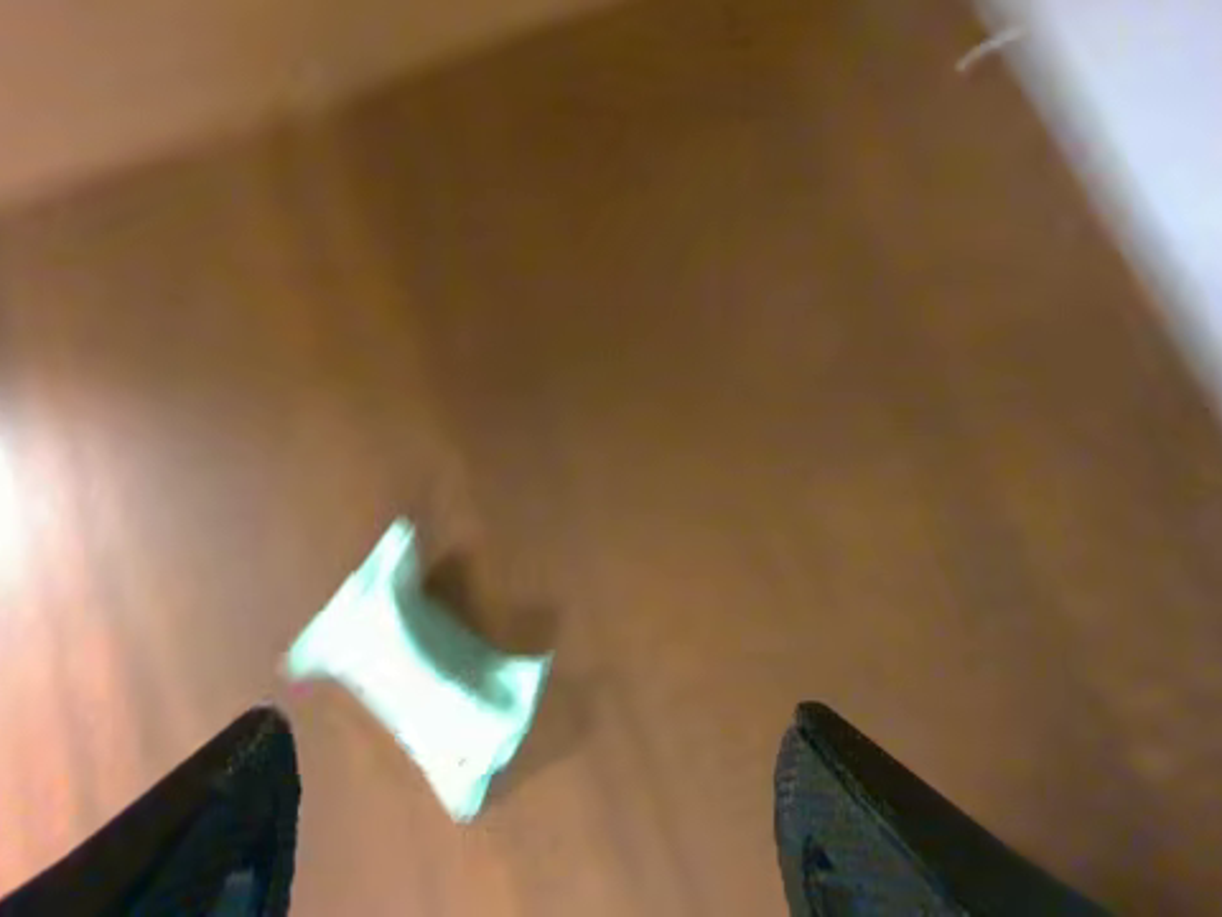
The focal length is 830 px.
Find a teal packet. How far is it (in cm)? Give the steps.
Pixel: (418, 668)
Endpoints: (338, 589), (520, 746)
Span in the image = √((520 - 338)² + (746 - 589)²) = 240 px
True span ≈ 11.9 cm
Depth = focal length × true span / span in the image = 830 × 11.9 / 240 = 41.2 cm
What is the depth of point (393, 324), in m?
0.462
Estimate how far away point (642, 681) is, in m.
0.427
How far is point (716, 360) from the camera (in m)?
0.462
